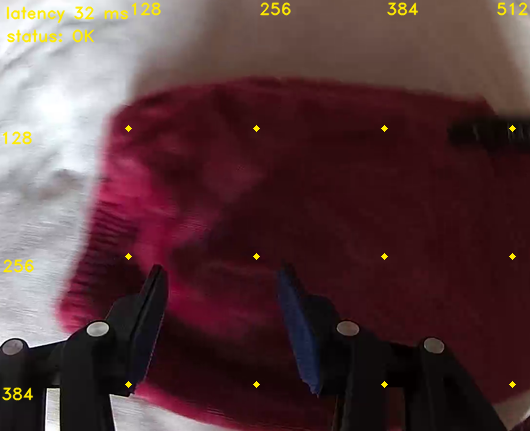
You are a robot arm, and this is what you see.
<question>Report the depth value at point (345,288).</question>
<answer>7.2 inches</answer>
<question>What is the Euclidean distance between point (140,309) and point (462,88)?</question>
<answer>14.7 inches</answer>
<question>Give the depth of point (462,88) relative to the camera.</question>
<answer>10.7 inches</answer>
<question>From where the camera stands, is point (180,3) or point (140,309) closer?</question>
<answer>point (140,309)</answer>
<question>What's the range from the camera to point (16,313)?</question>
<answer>7.3 inches</answer>
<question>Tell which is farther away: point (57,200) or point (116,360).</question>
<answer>point (57,200)</answer>
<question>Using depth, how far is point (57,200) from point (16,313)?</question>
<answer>4.4 inches</answer>
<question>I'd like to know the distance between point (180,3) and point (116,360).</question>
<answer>12.8 inches</answer>
